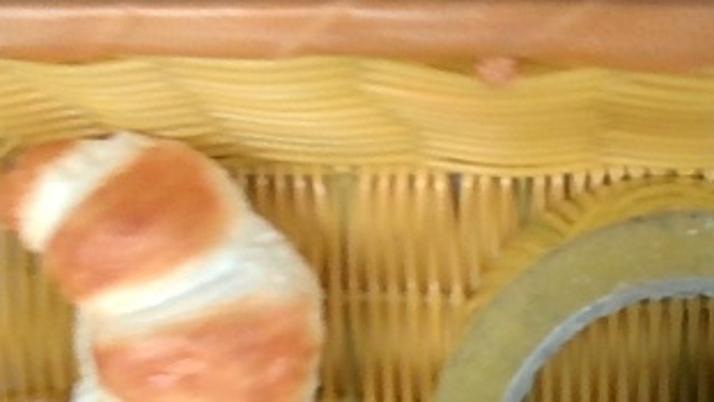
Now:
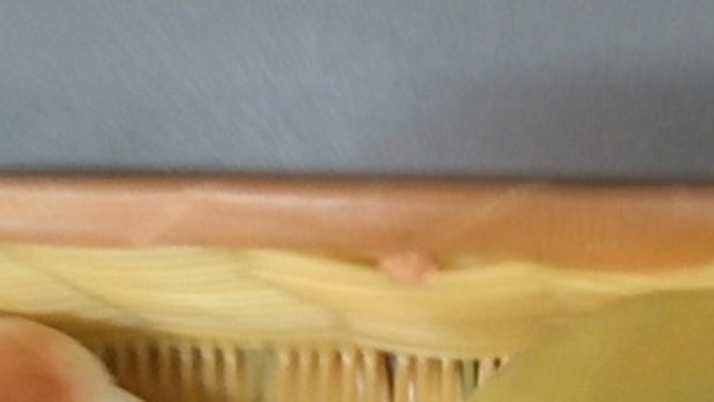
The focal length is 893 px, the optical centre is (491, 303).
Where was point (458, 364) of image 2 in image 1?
[515, 181]
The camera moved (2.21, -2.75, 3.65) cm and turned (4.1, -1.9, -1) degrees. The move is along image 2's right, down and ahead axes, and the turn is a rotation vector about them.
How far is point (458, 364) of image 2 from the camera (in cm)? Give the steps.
Match in image 1: (515, 181)
Lens distortion: small
Corrected for the turn = (515, 181) rotated by (-4.1, 1.9, 1) degrees = (546, 246)
Parallax in y = 246 - 364 = -118 px
Pixels from centre = 246 - 303 = -57 px
Depth = (focal length × move down - pixels from centre × move ahead) / parallax = (893 × (-2.75) - (-57) × 3.65) / (-118) = (-2455.75 - (-208.05)) / (-118) = -2247.7 / (-118) = 19.0 cm
